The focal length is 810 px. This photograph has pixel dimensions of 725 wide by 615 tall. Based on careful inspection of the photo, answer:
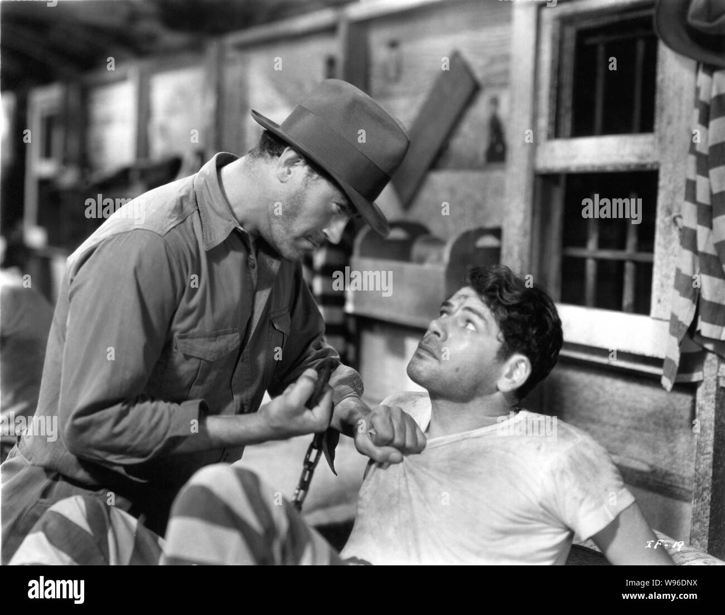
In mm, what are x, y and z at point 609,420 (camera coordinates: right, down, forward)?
(998, 455, 3285)

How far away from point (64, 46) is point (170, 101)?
1.89 metres

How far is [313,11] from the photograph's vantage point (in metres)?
5.15

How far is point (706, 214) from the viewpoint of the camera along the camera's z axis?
2.70 meters

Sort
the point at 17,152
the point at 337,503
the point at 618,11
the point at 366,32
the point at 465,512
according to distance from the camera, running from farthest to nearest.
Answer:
the point at 17,152 > the point at 366,32 > the point at 337,503 > the point at 618,11 > the point at 465,512

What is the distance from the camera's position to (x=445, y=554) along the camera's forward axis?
82.2 inches

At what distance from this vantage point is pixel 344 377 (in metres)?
2.54

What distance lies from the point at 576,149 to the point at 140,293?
78.0 inches

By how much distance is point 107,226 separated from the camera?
2076 millimetres

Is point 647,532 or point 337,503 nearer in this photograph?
point 647,532

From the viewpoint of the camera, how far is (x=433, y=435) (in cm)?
234

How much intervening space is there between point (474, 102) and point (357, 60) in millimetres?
947

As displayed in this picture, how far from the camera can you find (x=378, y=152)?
2.21 m

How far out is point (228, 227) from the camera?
7.15 ft

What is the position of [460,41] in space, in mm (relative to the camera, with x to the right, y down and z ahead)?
(512, -1391, 4258)

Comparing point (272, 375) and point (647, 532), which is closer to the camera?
point (647, 532)

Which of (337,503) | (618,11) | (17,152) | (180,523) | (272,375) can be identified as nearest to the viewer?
(180,523)

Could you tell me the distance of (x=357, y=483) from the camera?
4.20m

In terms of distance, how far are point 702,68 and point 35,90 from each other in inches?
333

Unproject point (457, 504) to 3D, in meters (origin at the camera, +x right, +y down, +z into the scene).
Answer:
(0.25, 0.52, 2.12)

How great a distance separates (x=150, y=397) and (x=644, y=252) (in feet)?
6.94

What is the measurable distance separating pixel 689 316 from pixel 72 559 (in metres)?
2.05

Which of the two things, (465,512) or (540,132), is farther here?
(540,132)
